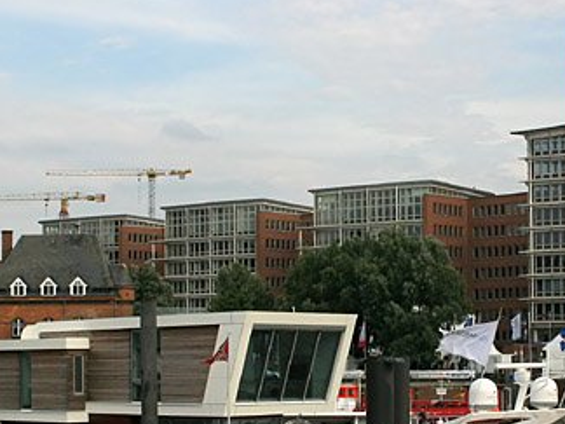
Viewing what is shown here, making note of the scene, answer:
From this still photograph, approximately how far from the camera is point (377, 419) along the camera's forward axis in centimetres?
4081

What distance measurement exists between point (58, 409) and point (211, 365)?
710 centimetres

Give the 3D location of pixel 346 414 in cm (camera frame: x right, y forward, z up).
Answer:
(199, 4408, -633)

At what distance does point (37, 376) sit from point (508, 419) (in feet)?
68.8

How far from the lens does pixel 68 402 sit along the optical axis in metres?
45.6

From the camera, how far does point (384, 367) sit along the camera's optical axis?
40407 millimetres

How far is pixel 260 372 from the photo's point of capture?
42.0m

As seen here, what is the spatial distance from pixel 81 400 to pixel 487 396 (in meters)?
14.1

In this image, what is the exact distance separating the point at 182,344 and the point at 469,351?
1264cm

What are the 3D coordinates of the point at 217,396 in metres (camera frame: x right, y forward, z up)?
(-1.92, 41.62, -5.44)

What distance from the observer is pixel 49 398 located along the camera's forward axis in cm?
4608

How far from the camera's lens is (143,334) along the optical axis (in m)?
41.0

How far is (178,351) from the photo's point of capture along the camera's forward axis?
142ft

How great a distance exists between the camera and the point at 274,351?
42.3m

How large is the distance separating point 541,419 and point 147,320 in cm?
1498

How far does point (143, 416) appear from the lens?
133 ft

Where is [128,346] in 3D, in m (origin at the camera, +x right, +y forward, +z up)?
(-4.86, 44.76, -4.24)
